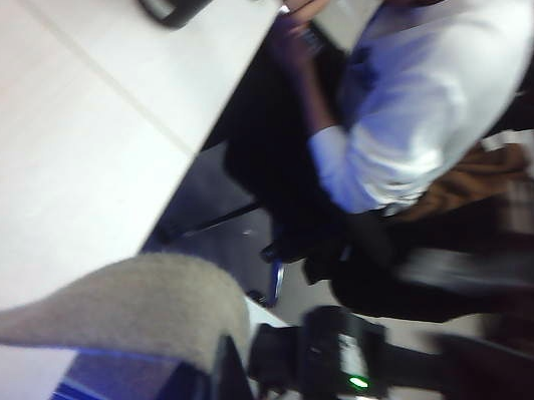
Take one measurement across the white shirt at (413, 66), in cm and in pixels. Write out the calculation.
Actual size ≈ 27.7 cm
Edge pixels: (364, 33), (495, 120)
Size in pixels = √((495 − 364)² + (120 − 33)²) = 157 px
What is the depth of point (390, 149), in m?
0.727
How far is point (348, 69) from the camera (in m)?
0.917
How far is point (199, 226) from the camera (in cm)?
132.1
